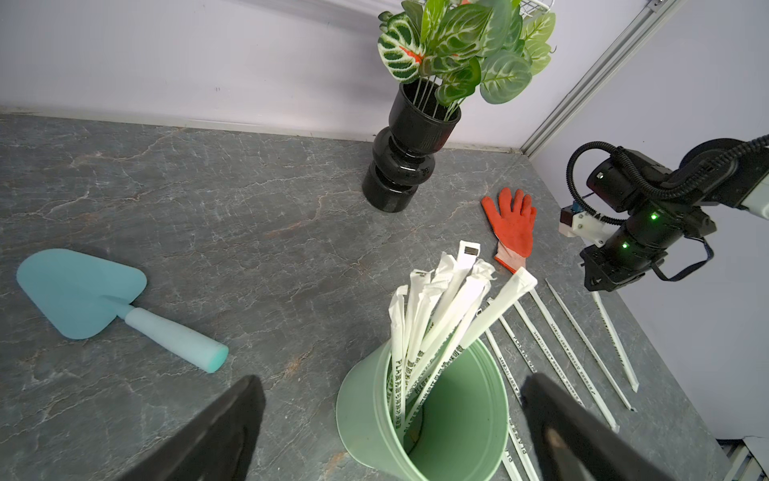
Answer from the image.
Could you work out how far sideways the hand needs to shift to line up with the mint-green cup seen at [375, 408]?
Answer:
0.4 inches to the left.
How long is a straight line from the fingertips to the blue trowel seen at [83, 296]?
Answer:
13.8 inches.
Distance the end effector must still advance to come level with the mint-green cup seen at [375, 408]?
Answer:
2.4 inches.
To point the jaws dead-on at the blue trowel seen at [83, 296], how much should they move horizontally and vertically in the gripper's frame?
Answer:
12.0 inches to the left, 3.2 inches down.
